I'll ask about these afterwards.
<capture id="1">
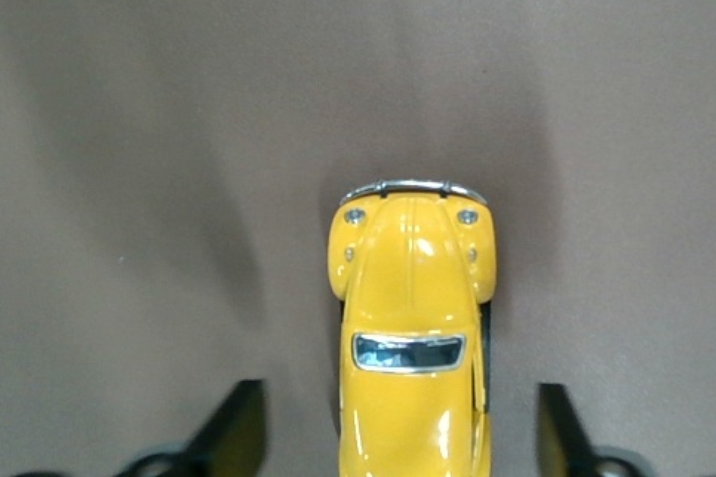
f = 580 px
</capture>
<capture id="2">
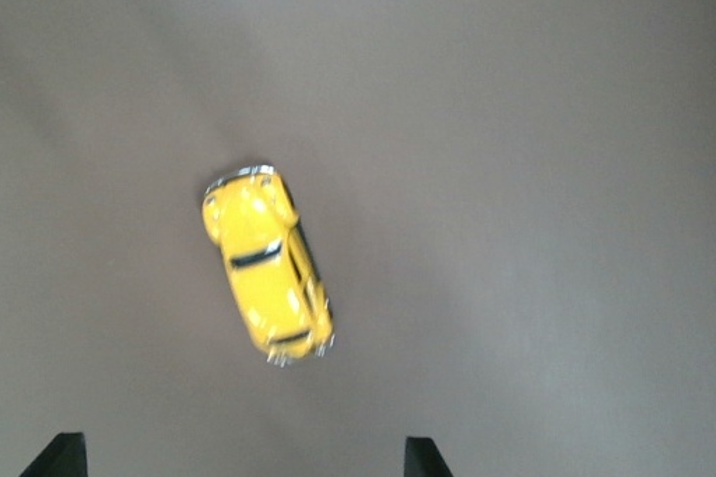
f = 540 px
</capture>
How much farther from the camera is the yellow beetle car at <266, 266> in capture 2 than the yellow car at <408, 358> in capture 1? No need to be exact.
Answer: 5 inches
